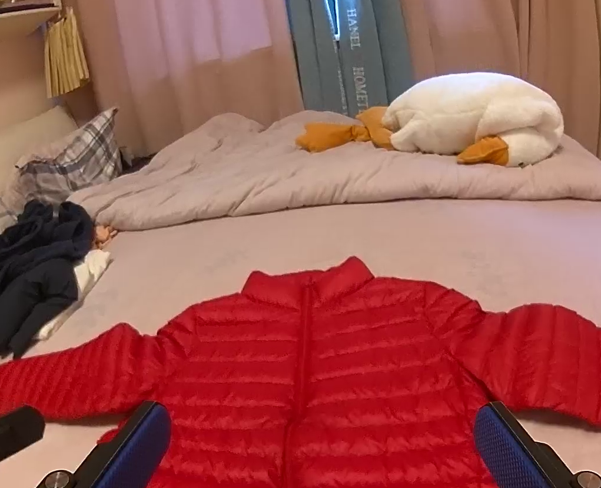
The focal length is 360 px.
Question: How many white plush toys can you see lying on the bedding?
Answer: Just one.

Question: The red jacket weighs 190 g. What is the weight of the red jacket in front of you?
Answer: 190 g.

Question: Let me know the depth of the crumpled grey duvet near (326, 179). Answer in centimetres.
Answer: 83 centimetres.

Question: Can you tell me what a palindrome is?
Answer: A palindrome is a word or phrase that reads the same forwards and backwards.

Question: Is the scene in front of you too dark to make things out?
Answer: No, it's lit well enough.

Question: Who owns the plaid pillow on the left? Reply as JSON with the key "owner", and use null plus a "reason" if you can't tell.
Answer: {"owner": null, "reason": "The photo can't show who owns the pillow."}

